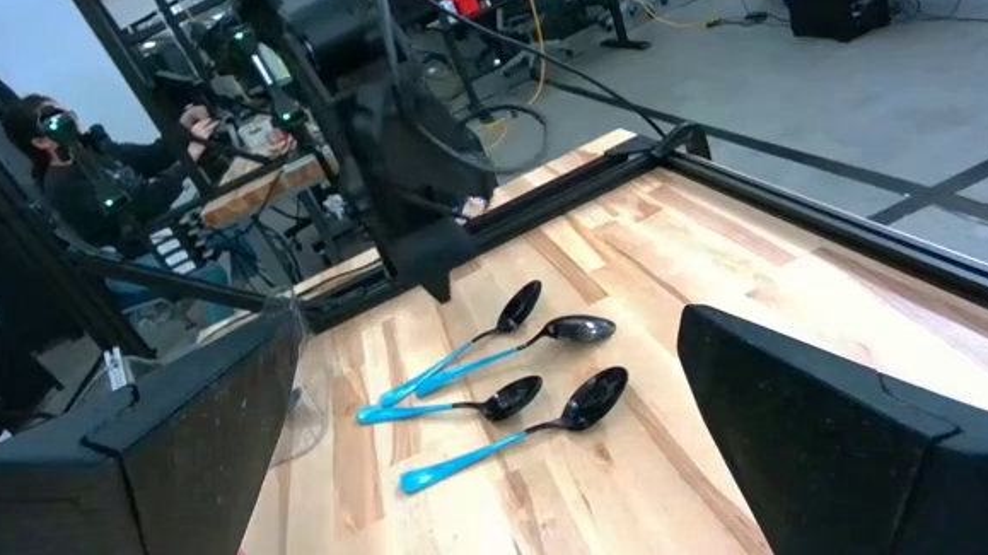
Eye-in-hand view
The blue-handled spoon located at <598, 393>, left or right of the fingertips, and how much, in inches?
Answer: Estimate: 4.2 in right.
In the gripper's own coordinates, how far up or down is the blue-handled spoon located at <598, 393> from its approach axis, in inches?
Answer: Move the gripper 8.0 in down.
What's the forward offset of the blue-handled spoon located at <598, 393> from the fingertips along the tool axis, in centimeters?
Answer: Roughly 27.1 cm ahead of the tips.
